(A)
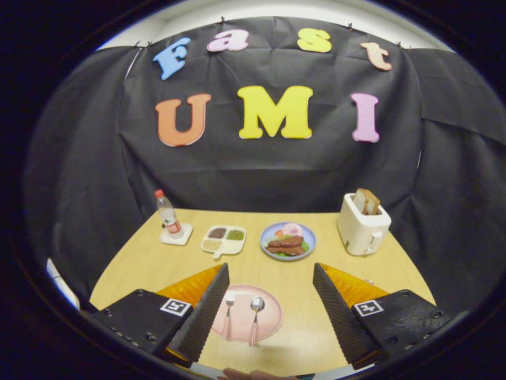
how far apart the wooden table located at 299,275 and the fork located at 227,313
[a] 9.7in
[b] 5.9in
a
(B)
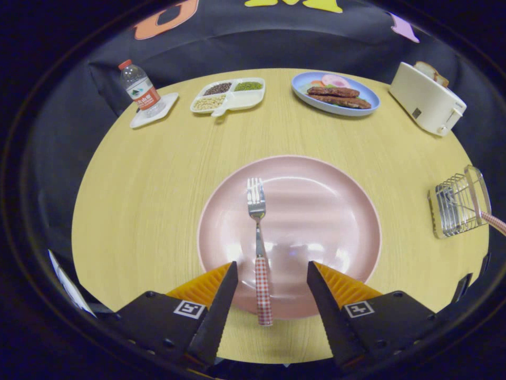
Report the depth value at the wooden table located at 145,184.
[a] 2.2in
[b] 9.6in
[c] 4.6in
b
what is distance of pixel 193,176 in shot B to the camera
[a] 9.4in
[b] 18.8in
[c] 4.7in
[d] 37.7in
a
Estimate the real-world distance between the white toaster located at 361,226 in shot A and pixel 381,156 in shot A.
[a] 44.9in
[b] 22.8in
b
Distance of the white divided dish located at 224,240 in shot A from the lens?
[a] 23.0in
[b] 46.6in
a
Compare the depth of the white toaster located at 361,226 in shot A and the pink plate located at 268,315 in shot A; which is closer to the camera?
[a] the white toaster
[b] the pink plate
b
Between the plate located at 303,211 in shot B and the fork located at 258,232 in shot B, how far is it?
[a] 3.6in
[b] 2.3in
b
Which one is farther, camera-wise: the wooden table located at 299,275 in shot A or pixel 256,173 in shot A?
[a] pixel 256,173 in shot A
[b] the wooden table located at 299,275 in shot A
a
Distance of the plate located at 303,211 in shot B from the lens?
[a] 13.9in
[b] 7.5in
b
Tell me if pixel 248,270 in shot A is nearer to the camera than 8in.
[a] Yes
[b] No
b
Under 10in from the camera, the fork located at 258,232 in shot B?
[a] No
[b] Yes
b
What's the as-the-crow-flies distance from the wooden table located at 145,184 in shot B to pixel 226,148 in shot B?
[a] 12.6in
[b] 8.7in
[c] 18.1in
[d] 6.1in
d
